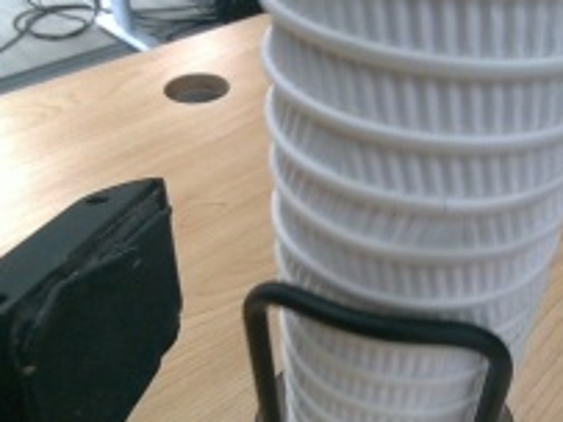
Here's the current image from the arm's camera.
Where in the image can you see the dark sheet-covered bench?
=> I'd need a view that shows the dark sheet-covered bench, and this one doesn't.
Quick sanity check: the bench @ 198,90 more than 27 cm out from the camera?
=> yes
